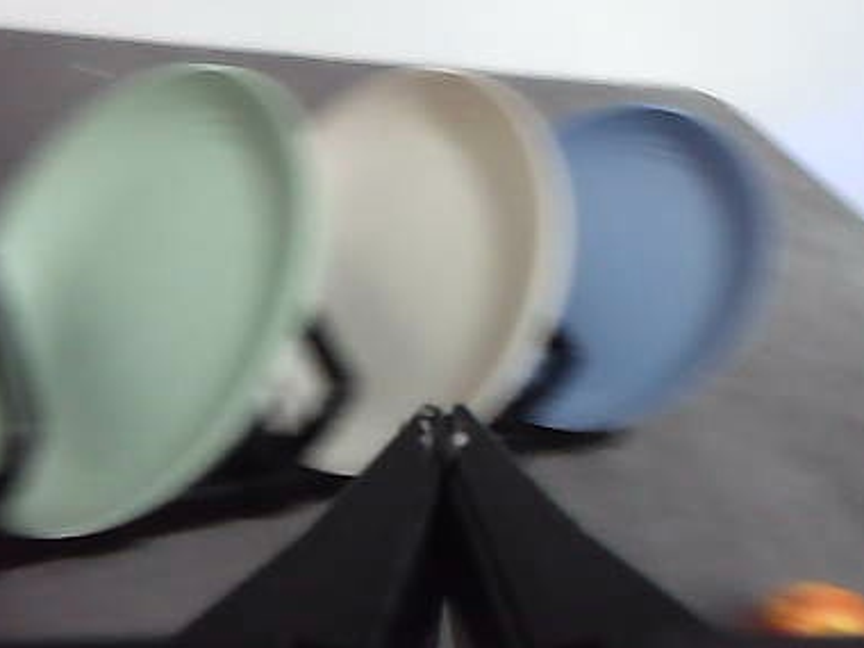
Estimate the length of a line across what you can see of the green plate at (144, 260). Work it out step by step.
Physical size ~ 20.3 cm
Edges: (9, 528), (248, 70)
Apparent size = sqrt((248 - 9)**2 + (528 - 70)**2) = 517 px
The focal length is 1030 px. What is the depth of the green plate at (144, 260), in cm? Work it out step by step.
Distance from the camera = focal length * physical size / apparent size = 1030 * 20.3 / 517 = 40.4 cm
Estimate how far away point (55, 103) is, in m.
0.687
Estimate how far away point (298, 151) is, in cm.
40.5
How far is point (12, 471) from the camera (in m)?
0.392
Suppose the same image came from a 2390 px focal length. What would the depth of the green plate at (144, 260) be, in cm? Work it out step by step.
Distance from the camera = focal length * physical size / apparent size = 2390 * 20.3 / 517 = 93.8 cm
